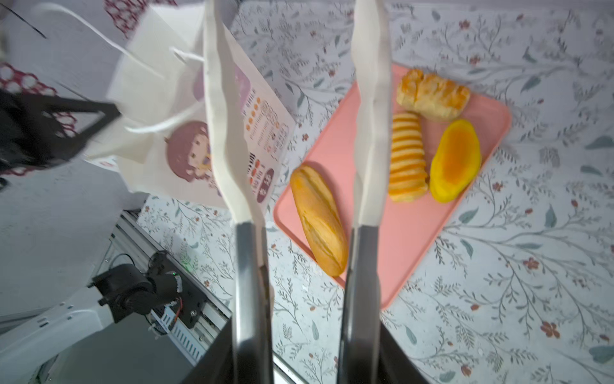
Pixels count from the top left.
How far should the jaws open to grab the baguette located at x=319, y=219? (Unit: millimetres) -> 69 mm
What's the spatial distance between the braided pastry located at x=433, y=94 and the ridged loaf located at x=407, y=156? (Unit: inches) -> 4.0 in
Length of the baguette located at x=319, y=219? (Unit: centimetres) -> 20.2 cm
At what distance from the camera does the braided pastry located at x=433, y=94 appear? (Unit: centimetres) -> 34.7 cm
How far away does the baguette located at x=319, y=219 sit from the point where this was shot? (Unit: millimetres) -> 365 mm
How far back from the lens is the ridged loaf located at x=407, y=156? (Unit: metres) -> 0.347 m
